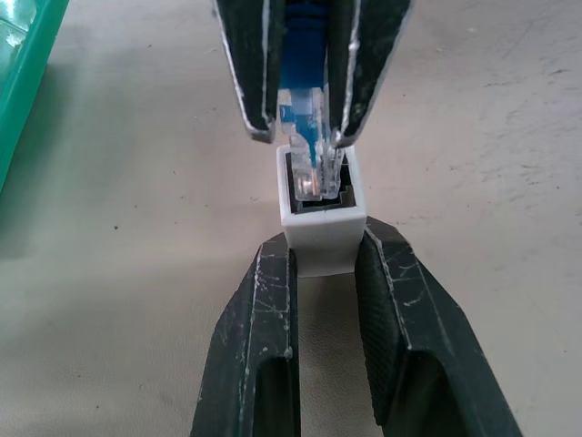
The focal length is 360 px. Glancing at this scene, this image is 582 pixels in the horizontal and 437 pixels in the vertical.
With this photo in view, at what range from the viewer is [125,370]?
0.094 meters

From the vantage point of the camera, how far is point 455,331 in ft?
0.198

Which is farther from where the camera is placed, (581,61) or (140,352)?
(581,61)

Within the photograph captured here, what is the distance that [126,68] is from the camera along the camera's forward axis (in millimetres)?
156

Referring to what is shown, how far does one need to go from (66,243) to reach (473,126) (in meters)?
0.141

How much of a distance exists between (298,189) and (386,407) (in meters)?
0.046

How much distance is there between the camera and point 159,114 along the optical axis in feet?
0.454

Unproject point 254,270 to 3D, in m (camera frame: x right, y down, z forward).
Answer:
(-0.008, 0.011, 0.075)

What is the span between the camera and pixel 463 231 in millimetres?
105

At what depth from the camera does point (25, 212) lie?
121 millimetres

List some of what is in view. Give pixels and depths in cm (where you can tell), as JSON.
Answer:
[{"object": "white coupler", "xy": [321, 218], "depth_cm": 7.8}, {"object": "blue cable", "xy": [305, 68]}]

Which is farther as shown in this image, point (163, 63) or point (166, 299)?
point (163, 63)

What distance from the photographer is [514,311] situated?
0.094 m

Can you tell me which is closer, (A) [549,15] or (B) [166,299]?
(B) [166,299]

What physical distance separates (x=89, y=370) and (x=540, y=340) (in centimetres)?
11.8

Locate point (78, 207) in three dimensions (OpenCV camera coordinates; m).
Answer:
(-0.072, -0.004, 0.120)

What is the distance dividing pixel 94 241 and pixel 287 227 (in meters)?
0.071

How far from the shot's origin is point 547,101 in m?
0.125
